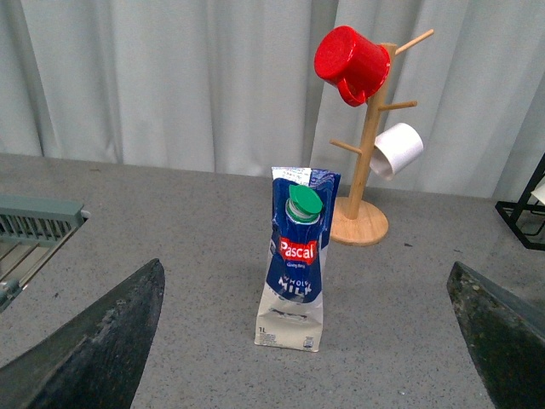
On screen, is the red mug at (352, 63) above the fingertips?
yes
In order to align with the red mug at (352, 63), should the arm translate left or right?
right
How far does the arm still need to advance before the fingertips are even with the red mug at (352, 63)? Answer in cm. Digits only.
35.0
